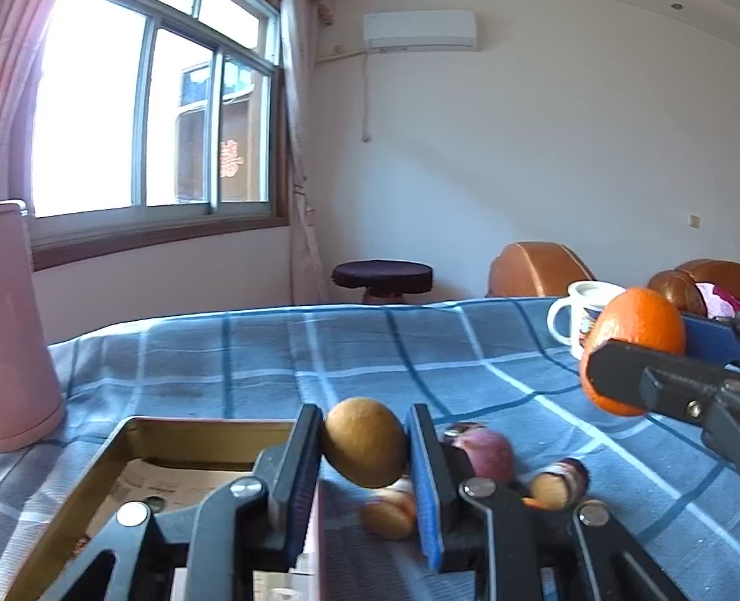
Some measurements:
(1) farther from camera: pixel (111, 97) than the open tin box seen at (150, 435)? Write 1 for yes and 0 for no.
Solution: 1
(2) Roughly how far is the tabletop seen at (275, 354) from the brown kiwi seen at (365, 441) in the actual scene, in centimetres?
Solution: 33.5 centimetres
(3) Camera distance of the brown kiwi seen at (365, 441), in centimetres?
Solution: 10.0 centimetres
